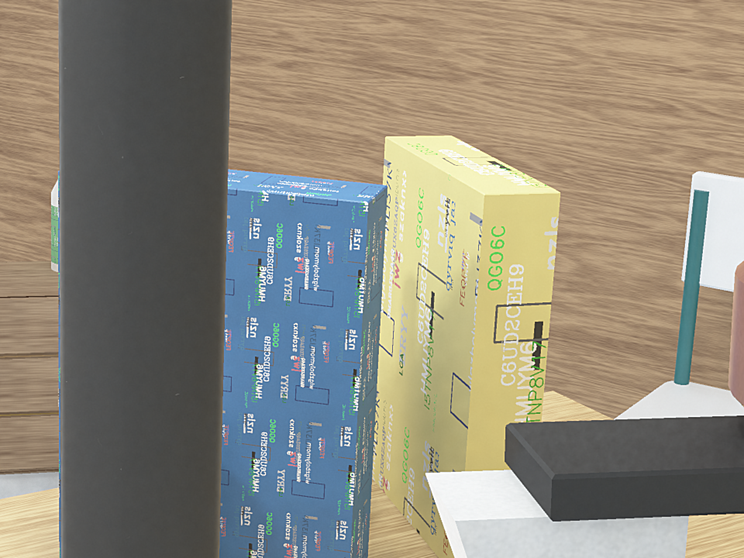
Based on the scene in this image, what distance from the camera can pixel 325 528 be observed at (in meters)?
1.039

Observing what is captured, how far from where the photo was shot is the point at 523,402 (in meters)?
1.111

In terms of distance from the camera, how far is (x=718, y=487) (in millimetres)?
197

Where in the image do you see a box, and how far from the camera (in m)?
(458, 317), 1.110 m

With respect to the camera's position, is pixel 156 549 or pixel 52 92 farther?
pixel 52 92

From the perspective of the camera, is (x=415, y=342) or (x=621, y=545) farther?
(x=415, y=342)

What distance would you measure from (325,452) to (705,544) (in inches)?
13.79

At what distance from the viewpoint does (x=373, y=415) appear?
106.3 centimetres

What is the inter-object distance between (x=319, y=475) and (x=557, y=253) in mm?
2286

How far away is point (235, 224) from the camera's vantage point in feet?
3.283

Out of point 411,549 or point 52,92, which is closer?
point 411,549

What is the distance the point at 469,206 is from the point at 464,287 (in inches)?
2.21

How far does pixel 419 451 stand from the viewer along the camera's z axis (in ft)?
3.920

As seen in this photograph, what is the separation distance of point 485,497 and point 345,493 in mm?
834

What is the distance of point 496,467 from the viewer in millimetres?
1118

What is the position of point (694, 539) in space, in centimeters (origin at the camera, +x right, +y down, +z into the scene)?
(24.5, 19.8, 122.0)

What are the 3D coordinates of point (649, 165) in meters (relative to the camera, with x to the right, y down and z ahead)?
(0.539, -0.221, 3.130)

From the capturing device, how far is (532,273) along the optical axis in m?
1.086
